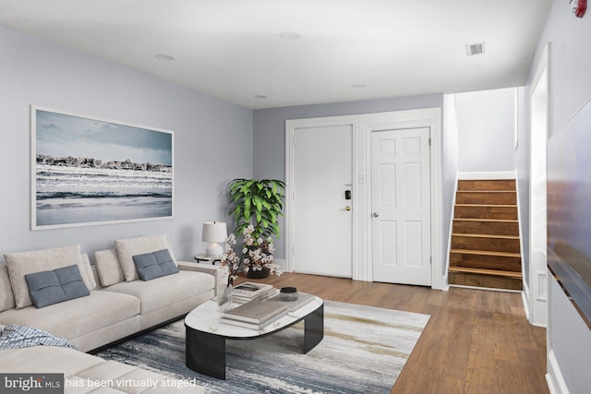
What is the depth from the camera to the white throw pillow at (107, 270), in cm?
356.1
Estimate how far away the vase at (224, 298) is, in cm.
288.7
